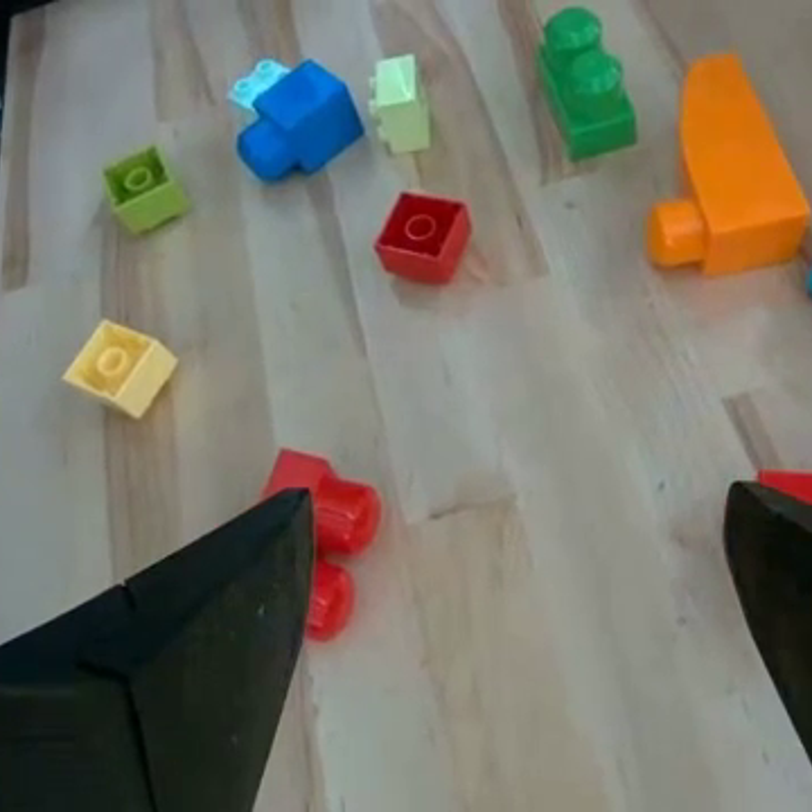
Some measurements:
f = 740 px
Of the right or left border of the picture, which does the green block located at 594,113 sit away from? left
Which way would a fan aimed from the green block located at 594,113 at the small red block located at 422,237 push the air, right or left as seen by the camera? left
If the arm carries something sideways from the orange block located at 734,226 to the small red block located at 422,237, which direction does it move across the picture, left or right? left
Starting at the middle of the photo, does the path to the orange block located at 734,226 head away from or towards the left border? away from
